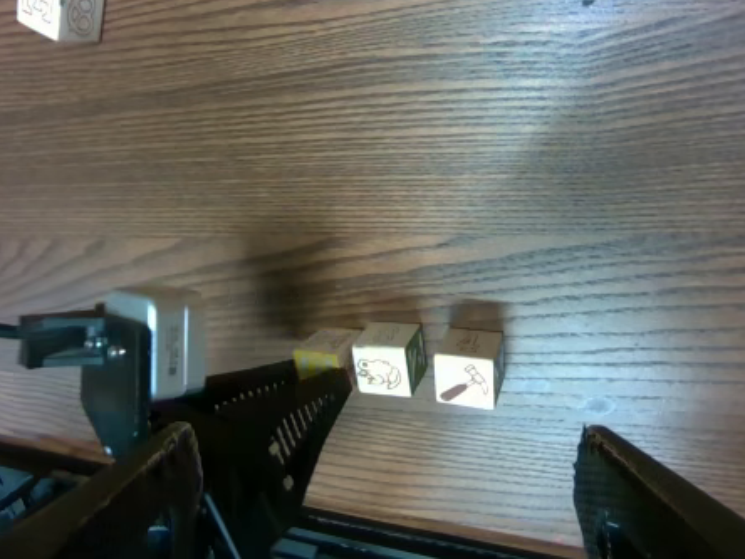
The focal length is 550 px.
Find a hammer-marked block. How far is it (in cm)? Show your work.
Pixel: (468, 358)
Opposite edges: (465, 405), (471, 332)
Apparent size = sqrt((471 - 465)^2 + (405 - 332)^2) = 73 px
Actual size: about 3.7 cm
Distance from the camera = focal length * actual size / apparent size = 550 * 3.7 / 73 = 27.9 cm
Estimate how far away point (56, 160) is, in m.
0.36
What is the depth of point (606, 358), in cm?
27.3
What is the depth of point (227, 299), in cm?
35.2
